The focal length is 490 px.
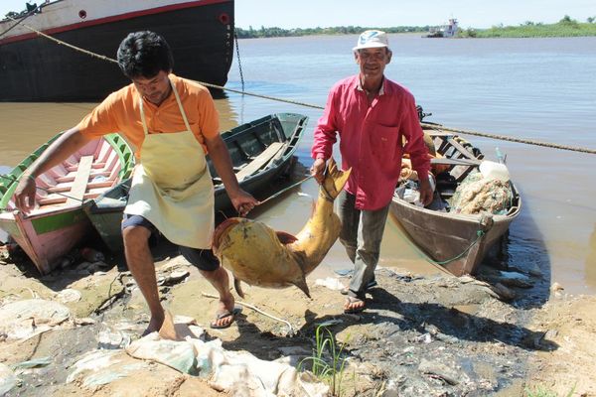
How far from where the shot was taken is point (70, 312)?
13.3ft

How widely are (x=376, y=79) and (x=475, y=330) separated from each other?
2125 millimetres

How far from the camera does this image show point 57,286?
16.9 feet

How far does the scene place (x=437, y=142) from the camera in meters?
8.95

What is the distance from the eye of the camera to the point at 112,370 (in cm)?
241

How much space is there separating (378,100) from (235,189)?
116 centimetres

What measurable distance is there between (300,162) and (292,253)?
7.96m

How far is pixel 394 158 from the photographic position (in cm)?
357

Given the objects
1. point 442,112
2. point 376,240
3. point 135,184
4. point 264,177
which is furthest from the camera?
point 442,112

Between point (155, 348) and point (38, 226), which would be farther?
point (38, 226)

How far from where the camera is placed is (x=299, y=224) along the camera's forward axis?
731 cm

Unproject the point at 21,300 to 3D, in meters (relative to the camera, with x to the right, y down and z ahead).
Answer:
(-2.52, 0.93, 4.45)

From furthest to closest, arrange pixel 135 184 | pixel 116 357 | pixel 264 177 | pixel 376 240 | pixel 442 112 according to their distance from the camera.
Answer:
pixel 442 112 > pixel 264 177 > pixel 376 240 > pixel 135 184 > pixel 116 357

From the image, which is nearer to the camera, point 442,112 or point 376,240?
point 376,240

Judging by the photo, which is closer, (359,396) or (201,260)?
(359,396)

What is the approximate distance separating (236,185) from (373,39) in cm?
131

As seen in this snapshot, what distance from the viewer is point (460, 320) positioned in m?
4.00

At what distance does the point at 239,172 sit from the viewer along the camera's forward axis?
829cm

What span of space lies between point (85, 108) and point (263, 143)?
400 inches

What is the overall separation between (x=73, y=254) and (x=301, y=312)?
3150 mm

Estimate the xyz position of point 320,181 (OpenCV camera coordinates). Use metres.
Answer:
(0.16, -0.12, 3.43)

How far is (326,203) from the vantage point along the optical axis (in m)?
3.37

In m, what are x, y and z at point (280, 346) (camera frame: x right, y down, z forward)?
(-0.12, 1.06, 3.49)
